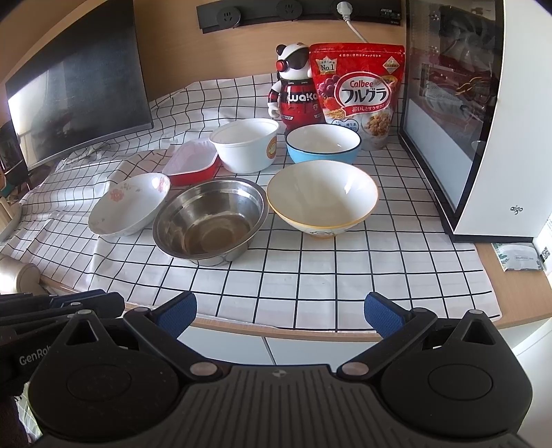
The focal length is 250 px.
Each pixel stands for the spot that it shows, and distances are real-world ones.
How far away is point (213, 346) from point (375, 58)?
0.610m

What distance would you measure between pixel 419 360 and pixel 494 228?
1.322ft

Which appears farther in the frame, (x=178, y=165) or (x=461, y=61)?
(x=178, y=165)

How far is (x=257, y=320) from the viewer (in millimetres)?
295

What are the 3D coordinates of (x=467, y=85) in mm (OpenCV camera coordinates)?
(273, -208, 249)

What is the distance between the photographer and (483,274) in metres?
0.299

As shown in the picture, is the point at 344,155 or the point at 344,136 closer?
the point at 344,155

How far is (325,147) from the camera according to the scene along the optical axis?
1.662 feet

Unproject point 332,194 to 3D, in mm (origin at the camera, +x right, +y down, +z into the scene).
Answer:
(88, -58, 404)

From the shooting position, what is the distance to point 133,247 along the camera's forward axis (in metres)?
0.397

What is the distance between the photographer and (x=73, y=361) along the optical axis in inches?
1.80

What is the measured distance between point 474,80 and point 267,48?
1.629ft

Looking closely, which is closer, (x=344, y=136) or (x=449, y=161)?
(x=449, y=161)

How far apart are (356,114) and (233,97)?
343mm

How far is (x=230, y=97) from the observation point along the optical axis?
63.7 centimetres

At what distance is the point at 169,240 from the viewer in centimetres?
35.5

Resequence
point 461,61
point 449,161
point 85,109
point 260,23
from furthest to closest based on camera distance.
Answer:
point 85,109
point 260,23
point 449,161
point 461,61

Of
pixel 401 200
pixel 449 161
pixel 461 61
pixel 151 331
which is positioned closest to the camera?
pixel 151 331

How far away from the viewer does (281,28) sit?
1.620 feet

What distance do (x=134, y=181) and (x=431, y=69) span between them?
2.140 feet

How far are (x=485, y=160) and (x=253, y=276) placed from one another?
0.347 meters

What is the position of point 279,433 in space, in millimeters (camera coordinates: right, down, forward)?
(0, 37, 37)

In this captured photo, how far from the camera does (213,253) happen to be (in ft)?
1.025
